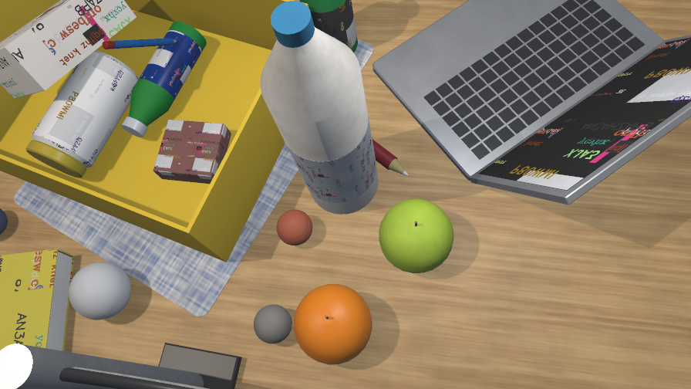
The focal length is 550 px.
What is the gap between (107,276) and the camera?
0.615 metres

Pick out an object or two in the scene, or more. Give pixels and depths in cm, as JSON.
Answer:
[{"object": "ball", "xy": [294, 227], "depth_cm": 62.7}, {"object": "jar", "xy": [83, 114], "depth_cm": 68.1}, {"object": "laptop", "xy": [541, 91], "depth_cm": 68.3}, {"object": "bottle", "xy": [320, 110], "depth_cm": 44.8}]

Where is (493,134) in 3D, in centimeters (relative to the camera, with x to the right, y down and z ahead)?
(18.2, -7.3, 67.0)

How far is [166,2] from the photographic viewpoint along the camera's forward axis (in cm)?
76.3

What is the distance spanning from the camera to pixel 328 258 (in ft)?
2.138

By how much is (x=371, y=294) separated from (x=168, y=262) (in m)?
0.254

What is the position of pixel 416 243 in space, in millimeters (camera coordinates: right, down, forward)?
(74, 51, 570)

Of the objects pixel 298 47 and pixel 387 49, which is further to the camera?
pixel 387 49

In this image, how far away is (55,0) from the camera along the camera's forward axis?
78.8cm

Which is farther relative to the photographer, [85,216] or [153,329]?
[85,216]

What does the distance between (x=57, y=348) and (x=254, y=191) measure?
0.964ft

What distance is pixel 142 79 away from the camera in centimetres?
71.3

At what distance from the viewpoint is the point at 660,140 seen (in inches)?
25.78

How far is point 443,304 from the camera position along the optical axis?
616 millimetres

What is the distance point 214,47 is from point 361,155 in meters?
0.351

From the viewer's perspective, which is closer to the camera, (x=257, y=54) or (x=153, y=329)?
(x=153, y=329)

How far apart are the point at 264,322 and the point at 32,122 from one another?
0.465m

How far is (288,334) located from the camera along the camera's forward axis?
1.988ft
